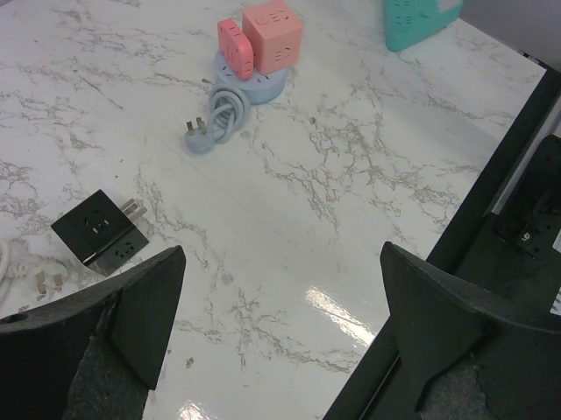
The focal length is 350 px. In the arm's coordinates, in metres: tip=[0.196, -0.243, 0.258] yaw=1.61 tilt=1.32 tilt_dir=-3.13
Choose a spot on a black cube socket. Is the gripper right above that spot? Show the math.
Black cube socket: pixel (98, 231)
Where the gripper would land: (268, 325)
Error right in the picture ~ -0.170 m
Error up in the picture ~ 0.080 m
Picture right, in the arm's axes = (cos(yaw), sin(yaw)) = (cos(1.61), sin(1.61)) = (-0.039, 0.999)
Picture up, in the arm's axes = (-sin(yaw), cos(yaw)) = (-0.999, -0.039)
Move = error right * picture right + error up * picture up = -0.170 * (-0.039, 0.999) + 0.080 * (-0.999, -0.039) = (-0.073, -0.173) m
New position = tip + move = (0.196, -0.243) + (-0.073, -0.173) = (0.123, -0.416) m
Distance to move = sqrt((-0.073)**2 + (-0.173)**2) = 0.188 m
Lined up (within 0.02 m)? 0.188 >= 0.02, so no
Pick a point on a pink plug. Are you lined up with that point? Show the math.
Pink plug: pixel (234, 44)
Where the gripper would land: (268, 325)
Error right in the picture ~ -0.048 m
Error up in the picture ~ 0.312 m
Picture right, in the arm's axes = (cos(yaw), sin(yaw)) = (cos(1.61), sin(1.61)) = (-0.039, 0.999)
Picture up, in the arm's axes = (-sin(yaw), cos(yaw)) = (-0.999, -0.039)
Move = error right * picture right + error up * picture up = -0.048 * (-0.039, 0.999) + 0.312 * (-0.999, -0.039) = (-0.310, -0.060) m
New position = tip + move = (0.196, -0.243) + (-0.310, -0.060) = (-0.114, -0.303) m
Distance to move = sqrt((-0.310)**2 + (-0.060)**2) = 0.316 m
Lined up (within 0.02 m)? 0.316 >= 0.02, so no
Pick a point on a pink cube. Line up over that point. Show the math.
Pink cube: pixel (273, 28)
Where the gripper would land: (268, 325)
Error right in the picture ~ -0.001 m
Error up in the picture ~ 0.336 m
Picture right, in the arm's axes = (cos(yaw), sin(yaw)) = (cos(1.61), sin(1.61)) = (-0.039, 0.999)
Picture up, in the arm's axes = (-sin(yaw), cos(yaw)) = (-0.999, -0.039)
Move = error right * picture right + error up * picture up = -0.001 * (-0.039, 0.999) + 0.336 * (-0.999, -0.039) = (-0.336, -0.014) m
New position = tip + move = (0.196, -0.243) + (-0.336, -0.014) = (-0.140, -0.257) m
Distance to move = sqrt((-0.336)**2 + (-0.014)**2) = 0.336 m
Lined up to begin with (within 0.02 m)? 0.336 >= 0.02, so no
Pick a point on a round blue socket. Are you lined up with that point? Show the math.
Round blue socket: pixel (261, 89)
Where the gripper would land: (268, 325)
Error right in the picture ~ -0.014 m
Error up in the picture ~ 0.296 m
Picture right, in the arm's axes = (cos(yaw), sin(yaw)) = (cos(1.61), sin(1.61)) = (-0.039, 0.999)
Picture up, in the arm's axes = (-sin(yaw), cos(yaw)) = (-0.999, -0.039)
Move = error right * picture right + error up * picture up = -0.014 * (-0.039, 0.999) + 0.296 * (-0.999, -0.039) = (-0.295, -0.026) m
New position = tip + move = (0.196, -0.243) + (-0.295, -0.026) = (-0.099, -0.269) m
Distance to move = sqrt((-0.295)**2 + (-0.026)**2) = 0.296 m
Lined up (within 0.02 m)? 0.296 >= 0.02, so no
